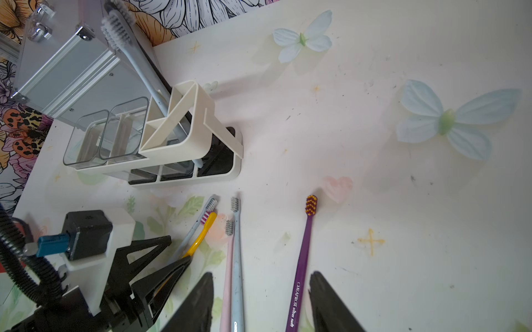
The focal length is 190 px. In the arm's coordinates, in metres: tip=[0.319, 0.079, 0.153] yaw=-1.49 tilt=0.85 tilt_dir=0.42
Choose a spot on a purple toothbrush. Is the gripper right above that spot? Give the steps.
Purple toothbrush: at (305, 246)
Spot straight below the gripper: (305, 258)
Gap right in the picture ≈ 0.002 m
Gap up in the picture ≈ 0.013 m
Picture right, in the arm's axes = (cos(yaw), sin(yaw)) = (cos(-1.49), sin(-1.49)) = (0.081, -0.997)
Picture up, in the arm's axes = (-sin(yaw), cos(yaw)) = (0.997, 0.081)
Move = gap right × picture right + gap up × picture up = 0.002 × (0.081, -0.997) + 0.013 × (0.997, 0.081) = (0.013, -0.001) m
Goal = tip + move = (0.319, 0.079) + (0.013, -0.001) = (0.332, 0.078) m
Length of the move = √(0.013² + (-0.001)²) = 0.013 m
Lined up (within 0.02 m)? 0.013 < 0.02, so yes
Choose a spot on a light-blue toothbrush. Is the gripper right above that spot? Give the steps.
Light-blue toothbrush: at (237, 296)
Spot straight below the gripper: (305, 258)
Gap right in the picture ≈ -0.087 m
Gap up in the picture ≈ -0.044 m
Picture right, in the arm's axes = (cos(yaw), sin(yaw)) = (cos(-1.49), sin(-1.49)) = (0.081, -0.997)
Picture up, in the arm's axes = (-sin(yaw), cos(yaw)) = (0.997, 0.081)
Move = gap right × picture right + gap up × picture up = -0.087 × (0.081, -0.997) + (-0.044) × (0.997, 0.081) = (-0.051, 0.083) m
Goal = tip + move = (0.319, 0.079) + (-0.051, 0.083) = (0.268, 0.162) m
Length of the move = √((-0.051)² + 0.083²) = 0.097 m
Lined up (within 0.02 m)? 0.097 ≥ 0.02, so no
